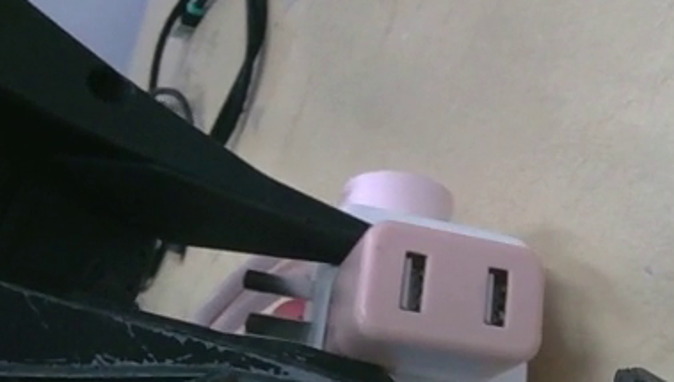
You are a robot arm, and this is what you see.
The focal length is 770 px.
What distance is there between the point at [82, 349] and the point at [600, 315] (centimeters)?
14

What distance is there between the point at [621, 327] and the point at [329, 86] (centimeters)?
22

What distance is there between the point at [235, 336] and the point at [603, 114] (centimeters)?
13

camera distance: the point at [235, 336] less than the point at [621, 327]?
Yes.

